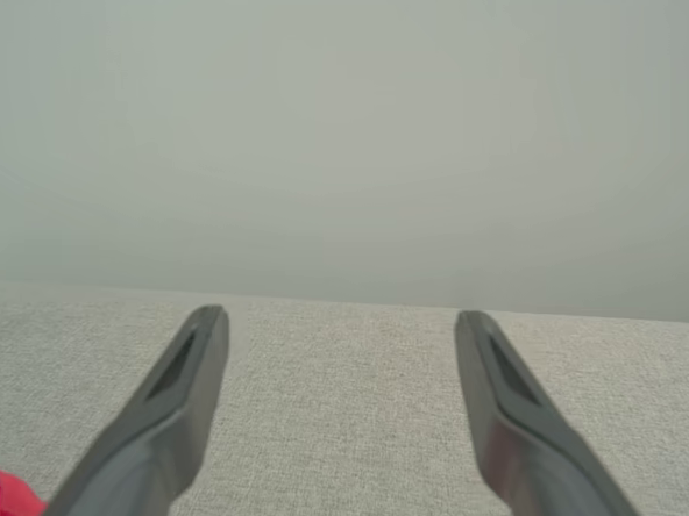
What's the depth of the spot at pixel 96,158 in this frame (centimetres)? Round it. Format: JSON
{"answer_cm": 71}
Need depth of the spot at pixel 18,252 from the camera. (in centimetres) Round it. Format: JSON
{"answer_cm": 80}
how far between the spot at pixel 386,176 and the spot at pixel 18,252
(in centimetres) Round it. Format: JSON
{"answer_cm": 54}
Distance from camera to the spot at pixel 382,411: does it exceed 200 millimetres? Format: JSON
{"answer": true}
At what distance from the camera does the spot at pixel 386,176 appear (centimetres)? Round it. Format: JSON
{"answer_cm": 66}
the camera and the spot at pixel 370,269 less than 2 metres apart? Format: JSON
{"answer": true}
